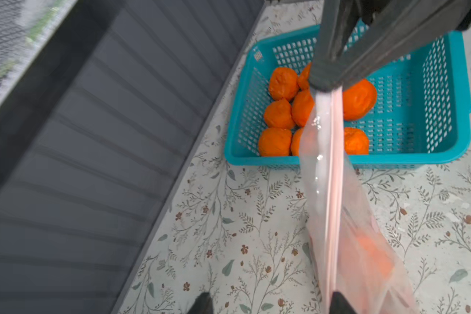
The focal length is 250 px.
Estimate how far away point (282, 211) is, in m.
0.462
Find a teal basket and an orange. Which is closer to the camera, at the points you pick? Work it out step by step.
Teal basket: pixel (415, 126), depth ≈ 41.2 cm
Orange: pixel (277, 114), depth ≈ 47.8 cm
Comparison: 41.2 < 47.8
Answer: teal basket
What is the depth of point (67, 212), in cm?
45.4
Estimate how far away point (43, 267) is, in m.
0.441
